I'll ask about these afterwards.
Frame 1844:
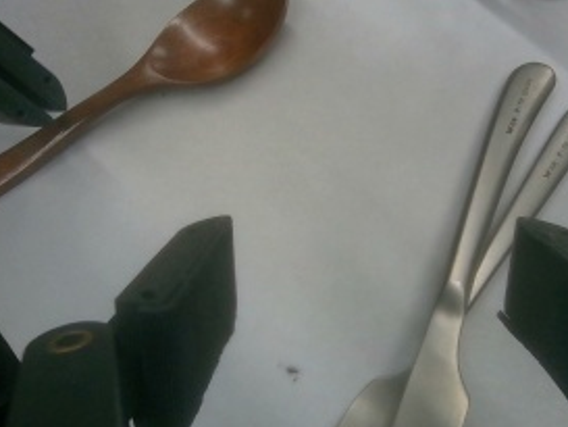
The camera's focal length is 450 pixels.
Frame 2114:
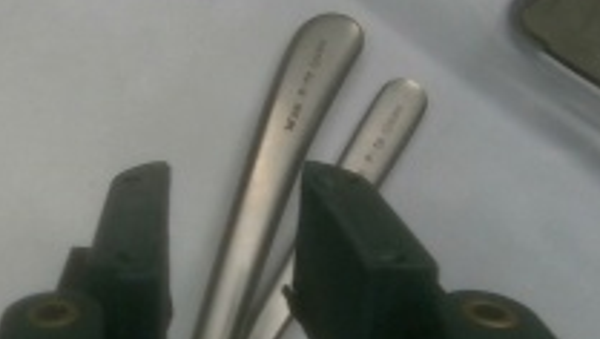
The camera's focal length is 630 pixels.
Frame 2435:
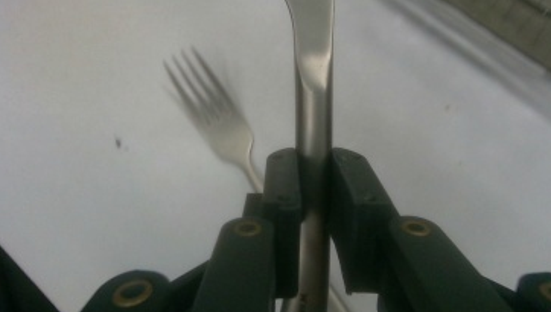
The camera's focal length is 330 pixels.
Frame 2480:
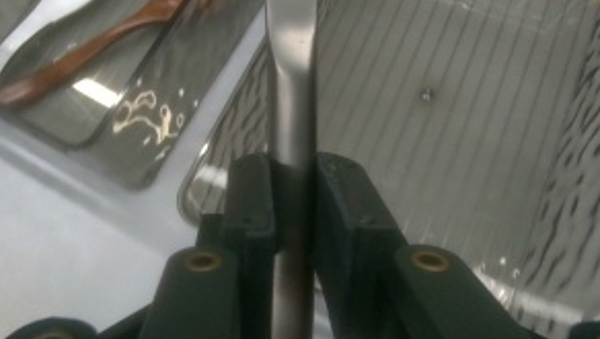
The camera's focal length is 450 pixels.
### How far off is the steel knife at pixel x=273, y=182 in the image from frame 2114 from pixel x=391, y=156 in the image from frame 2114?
approx 32 millimeters

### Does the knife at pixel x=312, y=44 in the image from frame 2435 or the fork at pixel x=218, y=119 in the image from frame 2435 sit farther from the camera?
It's the fork.

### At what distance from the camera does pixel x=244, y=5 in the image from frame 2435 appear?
Pixel x=244, y=5 in the image from frame 2435 sits about 196 millimeters away.

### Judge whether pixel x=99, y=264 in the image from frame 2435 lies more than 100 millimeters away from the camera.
Yep

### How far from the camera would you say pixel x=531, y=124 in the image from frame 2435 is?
Roughly 176 millimeters.

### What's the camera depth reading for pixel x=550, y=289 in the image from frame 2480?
About 205 millimeters.

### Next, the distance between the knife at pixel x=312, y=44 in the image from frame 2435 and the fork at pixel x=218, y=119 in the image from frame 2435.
About 114 millimeters apart.

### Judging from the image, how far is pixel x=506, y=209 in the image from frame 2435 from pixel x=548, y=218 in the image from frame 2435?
Close to 22 millimeters.

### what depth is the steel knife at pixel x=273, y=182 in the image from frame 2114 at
About 162 millimeters.

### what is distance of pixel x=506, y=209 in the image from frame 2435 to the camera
Looks like 171 millimeters.

